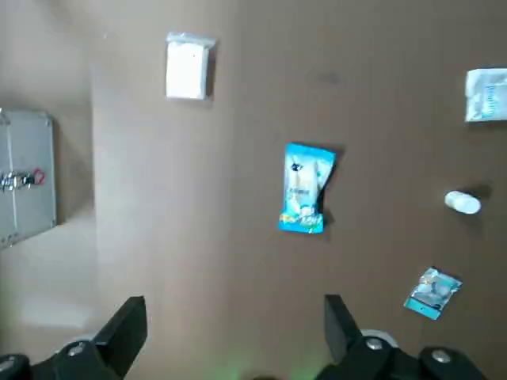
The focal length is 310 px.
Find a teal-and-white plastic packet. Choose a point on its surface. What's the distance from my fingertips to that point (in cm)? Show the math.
Where the fingertips would meet: pixel (237, 298), depth ≈ 15.6 cm
Teal-and-white plastic packet: pixel (309, 164), depth ≈ 59.4 cm
Forward = object depth - fingertip depth = 59.4 - 15.6 = 43.8 cm
Right of the fingertips ≈ 11.5 cm
Down from the fingertips ≈ -10.7 cm
Total distance = sqrt(forward^2 + right^2 + down^2) = sqrt(43.8^2 + 11.5^2 + (-10.7)^2) = 46.5 cm
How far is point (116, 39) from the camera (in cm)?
59.7
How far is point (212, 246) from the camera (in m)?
0.66
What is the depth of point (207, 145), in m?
0.62
